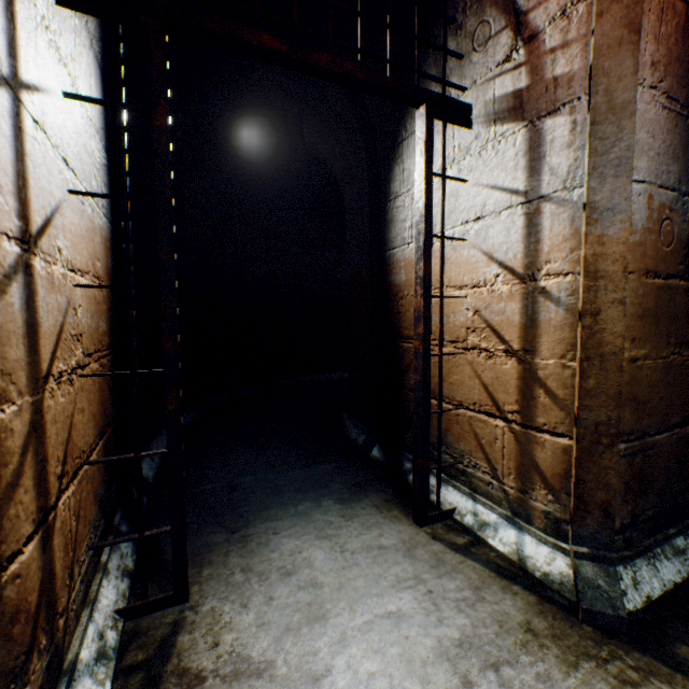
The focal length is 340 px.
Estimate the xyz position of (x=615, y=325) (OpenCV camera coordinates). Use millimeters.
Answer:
(1007, -70, 1281)

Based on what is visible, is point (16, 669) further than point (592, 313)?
No

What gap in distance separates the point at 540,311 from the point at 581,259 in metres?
0.25

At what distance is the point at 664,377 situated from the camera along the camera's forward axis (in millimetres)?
1425

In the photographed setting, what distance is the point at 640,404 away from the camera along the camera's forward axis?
4.45 feet

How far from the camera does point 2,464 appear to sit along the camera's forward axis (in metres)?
0.68

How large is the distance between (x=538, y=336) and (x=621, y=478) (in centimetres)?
63

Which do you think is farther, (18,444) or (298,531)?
(298,531)

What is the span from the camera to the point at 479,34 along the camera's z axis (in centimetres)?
164

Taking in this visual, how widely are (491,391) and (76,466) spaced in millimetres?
1708

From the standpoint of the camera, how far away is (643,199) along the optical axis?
1282 mm

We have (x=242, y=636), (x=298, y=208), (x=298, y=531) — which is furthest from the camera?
(x=298, y=208)

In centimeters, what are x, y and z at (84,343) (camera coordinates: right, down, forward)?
(-93, 0, 123)

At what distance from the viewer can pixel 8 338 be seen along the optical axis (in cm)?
70

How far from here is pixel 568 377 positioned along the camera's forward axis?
54.3 inches

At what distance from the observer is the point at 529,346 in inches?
59.9

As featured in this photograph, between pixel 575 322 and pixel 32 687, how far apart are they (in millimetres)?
1886

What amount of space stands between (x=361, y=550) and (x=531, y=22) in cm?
243

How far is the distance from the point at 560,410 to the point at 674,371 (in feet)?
1.76

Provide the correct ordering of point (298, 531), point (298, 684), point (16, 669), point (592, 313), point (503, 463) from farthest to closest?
point (298, 531) → point (503, 463) → point (592, 313) → point (298, 684) → point (16, 669)

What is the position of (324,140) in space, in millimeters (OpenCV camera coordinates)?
(-187, -1914, 3232)

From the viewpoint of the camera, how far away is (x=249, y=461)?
2.69 meters

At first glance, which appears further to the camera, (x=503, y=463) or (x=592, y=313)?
(x=503, y=463)
